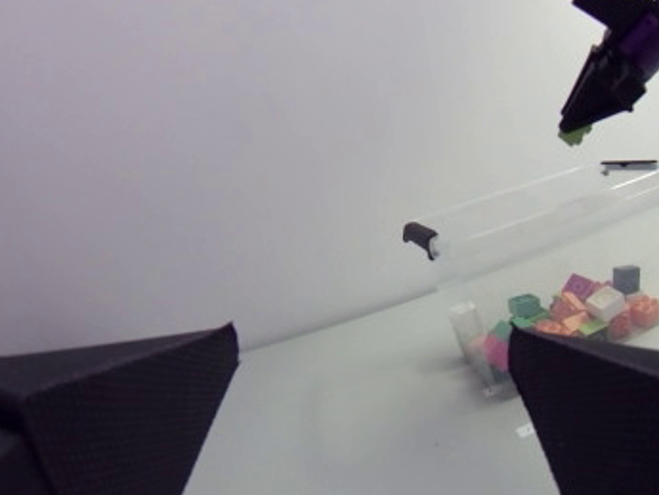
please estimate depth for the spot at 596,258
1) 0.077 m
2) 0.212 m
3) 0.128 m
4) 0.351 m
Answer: 4) 0.351 m
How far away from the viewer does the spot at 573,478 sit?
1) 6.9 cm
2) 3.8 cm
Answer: 1) 6.9 cm
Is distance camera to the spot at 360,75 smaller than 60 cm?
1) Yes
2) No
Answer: 2) No
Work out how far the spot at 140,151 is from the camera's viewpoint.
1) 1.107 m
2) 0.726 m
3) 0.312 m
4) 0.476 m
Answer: 2) 0.726 m
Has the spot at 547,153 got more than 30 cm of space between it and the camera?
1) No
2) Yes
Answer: 2) Yes
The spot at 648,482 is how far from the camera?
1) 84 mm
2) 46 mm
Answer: 2) 46 mm
